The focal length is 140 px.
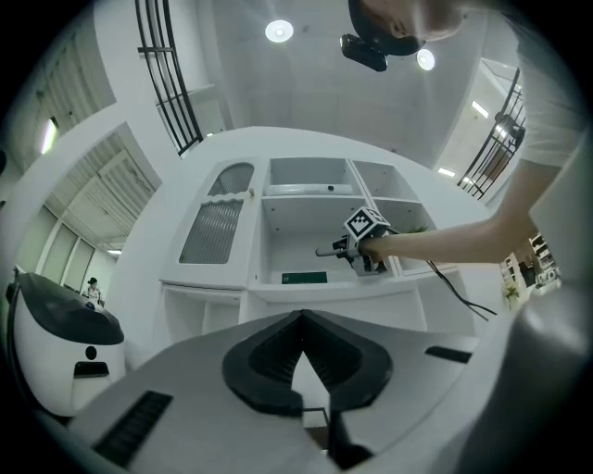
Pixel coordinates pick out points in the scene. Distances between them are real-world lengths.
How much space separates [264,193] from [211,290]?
37.3 cm

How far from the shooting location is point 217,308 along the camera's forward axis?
0.490 metres

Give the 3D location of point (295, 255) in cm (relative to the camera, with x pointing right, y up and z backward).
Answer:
(-1.7, -7.5, -62.7)

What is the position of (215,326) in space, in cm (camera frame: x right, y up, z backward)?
(-32.9, -34.4, -45.2)

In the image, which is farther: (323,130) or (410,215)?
(323,130)

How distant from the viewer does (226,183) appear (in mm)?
536

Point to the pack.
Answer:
(305, 277)

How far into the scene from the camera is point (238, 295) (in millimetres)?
314

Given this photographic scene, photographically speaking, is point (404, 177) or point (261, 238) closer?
point (261, 238)

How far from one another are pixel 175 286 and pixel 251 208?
33.4 centimetres

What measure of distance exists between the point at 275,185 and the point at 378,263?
437 mm

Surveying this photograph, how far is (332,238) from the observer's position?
2.205ft

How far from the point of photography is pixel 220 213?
0.443 meters

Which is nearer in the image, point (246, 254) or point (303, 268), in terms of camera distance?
point (246, 254)

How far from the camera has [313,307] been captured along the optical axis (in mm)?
510

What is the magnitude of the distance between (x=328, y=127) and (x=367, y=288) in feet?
13.441

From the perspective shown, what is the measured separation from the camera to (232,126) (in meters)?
2.621

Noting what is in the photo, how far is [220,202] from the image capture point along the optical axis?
1.545 feet
